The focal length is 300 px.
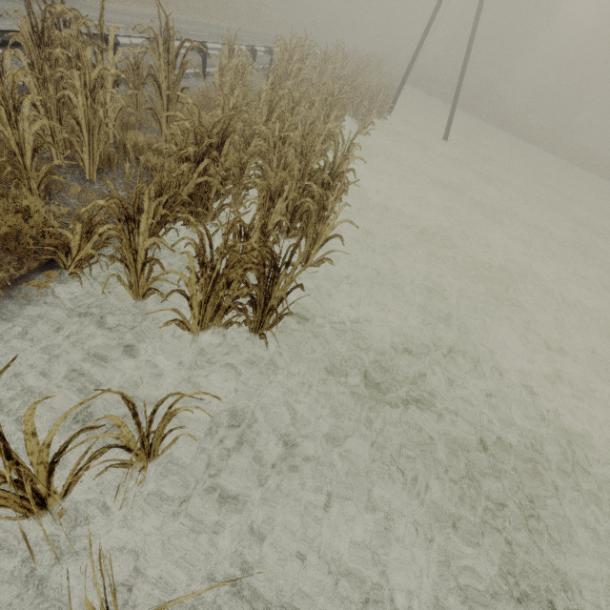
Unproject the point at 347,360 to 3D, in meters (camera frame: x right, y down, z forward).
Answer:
(0.61, 0.80, 4.38)

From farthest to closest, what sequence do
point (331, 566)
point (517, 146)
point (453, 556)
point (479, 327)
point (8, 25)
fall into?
point (517, 146)
point (8, 25)
point (479, 327)
point (453, 556)
point (331, 566)

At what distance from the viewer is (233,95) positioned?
6957 mm

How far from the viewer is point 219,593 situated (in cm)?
234

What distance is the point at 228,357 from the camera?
3.79 m

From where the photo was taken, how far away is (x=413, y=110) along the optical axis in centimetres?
2809

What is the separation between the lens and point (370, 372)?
4371 mm

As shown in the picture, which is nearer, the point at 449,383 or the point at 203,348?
the point at 203,348

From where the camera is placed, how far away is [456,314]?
618 centimetres

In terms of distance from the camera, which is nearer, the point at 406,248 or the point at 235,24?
the point at 406,248

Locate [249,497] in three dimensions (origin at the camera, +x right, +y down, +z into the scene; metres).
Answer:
(-0.52, 1.79, 2.84)

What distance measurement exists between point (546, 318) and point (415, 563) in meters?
6.84

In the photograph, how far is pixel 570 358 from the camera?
6.41m

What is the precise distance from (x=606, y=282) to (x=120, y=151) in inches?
585

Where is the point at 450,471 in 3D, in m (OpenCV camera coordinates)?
(1.76, 2.02, 3.70)

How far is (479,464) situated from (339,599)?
2405 millimetres

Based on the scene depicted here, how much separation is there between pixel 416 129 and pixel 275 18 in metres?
27.1

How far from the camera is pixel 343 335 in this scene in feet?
15.4

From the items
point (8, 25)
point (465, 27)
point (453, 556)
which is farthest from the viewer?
point (465, 27)

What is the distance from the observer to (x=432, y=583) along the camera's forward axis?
9.29 feet

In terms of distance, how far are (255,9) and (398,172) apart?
32.1 meters

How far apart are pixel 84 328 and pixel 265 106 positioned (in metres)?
5.46

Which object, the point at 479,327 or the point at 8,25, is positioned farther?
the point at 8,25
